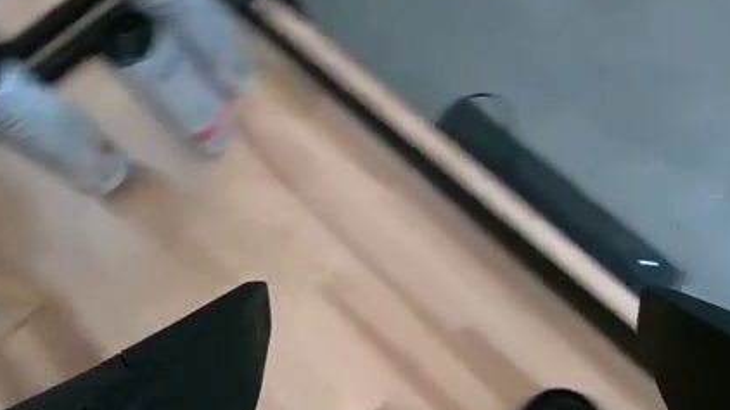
| range to the surface at (564, 403) (cm) | 29.4 |
| the surface at (386, 313) depth estimate (cm) | 49.0 |
| closer: the surface at (37, 286) or the surface at (713, 407) | surface at (713, 407) |
| foreground pick, the surface at (234, 7) vs the surface at (9, 377) | surface at (9, 377) |
| the surface at (272, 61) distance from viewpoint (cm) | 61.9 |
